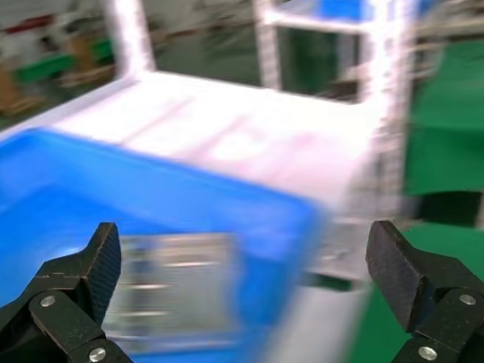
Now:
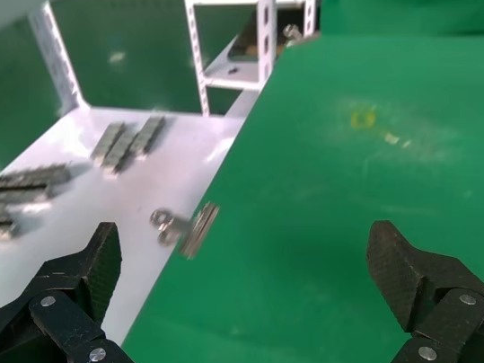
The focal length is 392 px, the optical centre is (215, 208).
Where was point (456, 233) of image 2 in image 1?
out of view
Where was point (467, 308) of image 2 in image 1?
on the gripper
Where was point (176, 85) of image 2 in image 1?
hidden
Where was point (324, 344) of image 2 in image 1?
out of view
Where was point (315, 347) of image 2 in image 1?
out of view
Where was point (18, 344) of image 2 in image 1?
on the gripper
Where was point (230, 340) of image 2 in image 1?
out of view
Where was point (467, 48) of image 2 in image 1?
out of view
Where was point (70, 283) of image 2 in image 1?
on the gripper
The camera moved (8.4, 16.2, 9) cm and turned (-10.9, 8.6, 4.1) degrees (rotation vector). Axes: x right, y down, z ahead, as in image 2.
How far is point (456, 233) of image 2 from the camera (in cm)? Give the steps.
Same point in image 1: out of view, so can't triangulate
Depth by eye ≈ 35.6 cm
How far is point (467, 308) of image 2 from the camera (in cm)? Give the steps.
Same point in image 1: it moves with the camera, so can't triangulate
Depth by eye ≈ 10.0 cm
